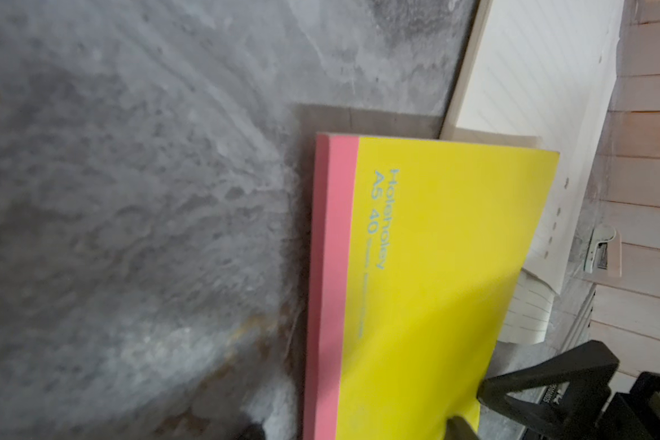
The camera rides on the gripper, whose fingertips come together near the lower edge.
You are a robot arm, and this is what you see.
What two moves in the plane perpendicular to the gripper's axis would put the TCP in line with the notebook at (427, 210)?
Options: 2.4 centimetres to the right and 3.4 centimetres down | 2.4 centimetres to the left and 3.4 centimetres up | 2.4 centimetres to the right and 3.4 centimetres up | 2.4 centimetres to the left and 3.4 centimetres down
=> 2.4 centimetres to the right and 3.4 centimetres up
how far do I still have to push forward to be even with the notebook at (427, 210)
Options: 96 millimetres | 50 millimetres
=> 50 millimetres
